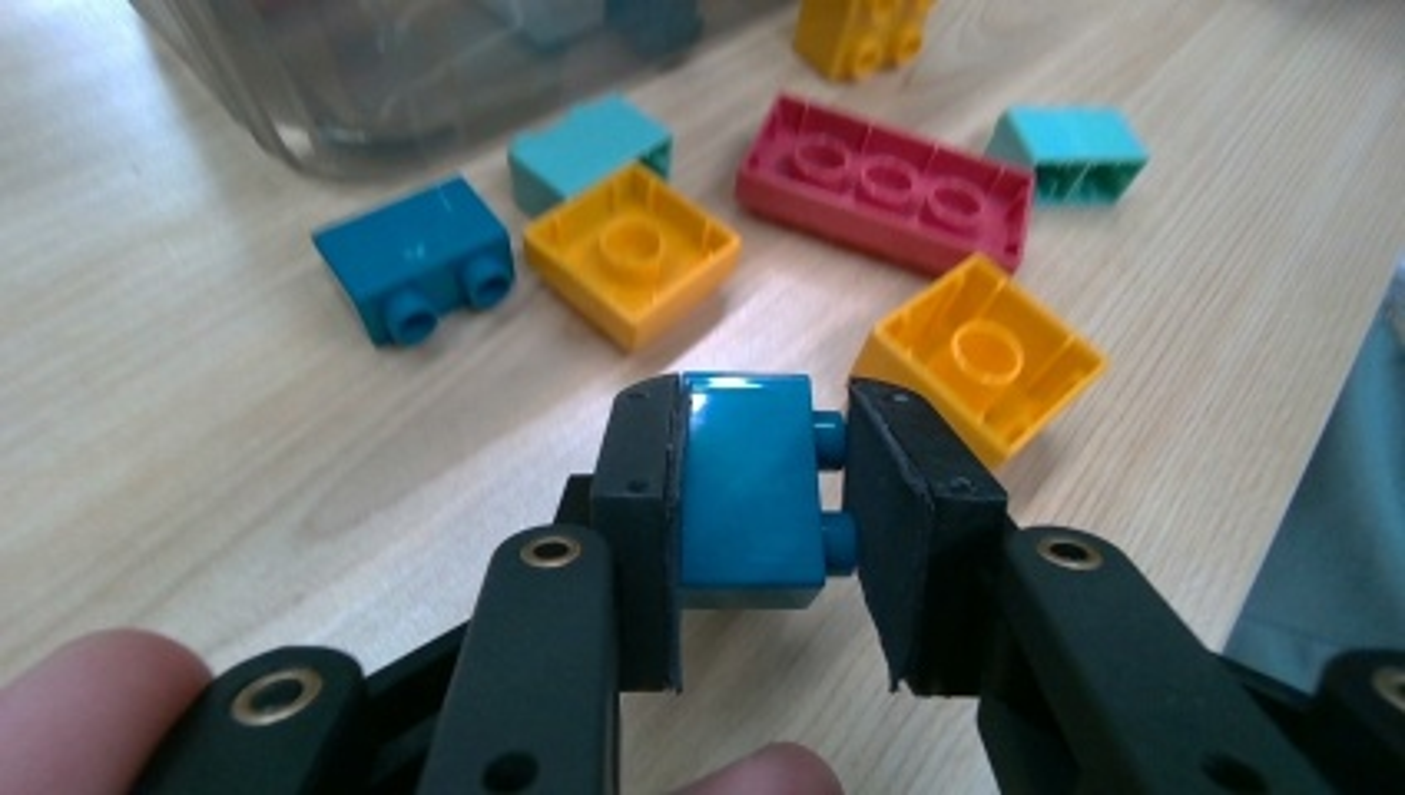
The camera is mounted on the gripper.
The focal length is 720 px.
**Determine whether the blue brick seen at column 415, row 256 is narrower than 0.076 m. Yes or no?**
Yes

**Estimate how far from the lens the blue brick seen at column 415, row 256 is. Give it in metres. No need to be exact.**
0.13

